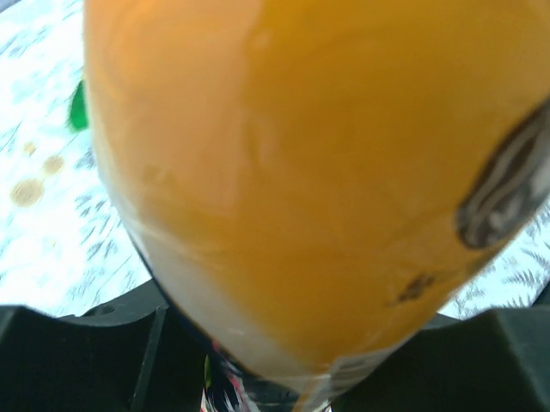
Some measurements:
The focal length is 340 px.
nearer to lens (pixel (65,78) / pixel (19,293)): pixel (19,293)
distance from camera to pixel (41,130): 38.9 cm
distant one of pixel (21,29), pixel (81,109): pixel (21,29)
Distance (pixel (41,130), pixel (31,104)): 4.0 cm
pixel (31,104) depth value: 39.9 cm
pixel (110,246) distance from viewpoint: 34.7 cm
